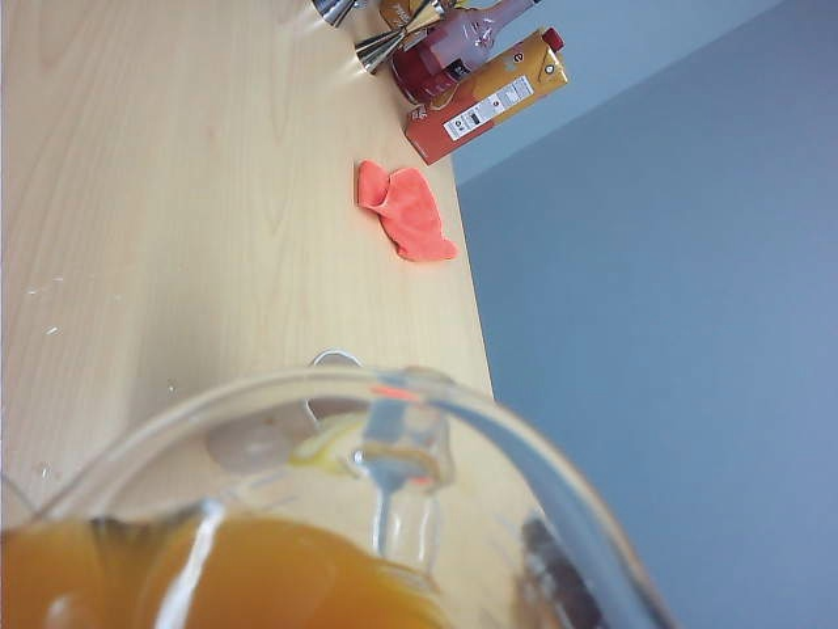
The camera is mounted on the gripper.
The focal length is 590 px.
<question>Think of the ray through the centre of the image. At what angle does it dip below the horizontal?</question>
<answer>Roughly 27°</answer>
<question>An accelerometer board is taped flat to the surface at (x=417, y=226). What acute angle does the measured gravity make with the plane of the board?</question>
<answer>Roughly 80°</answer>
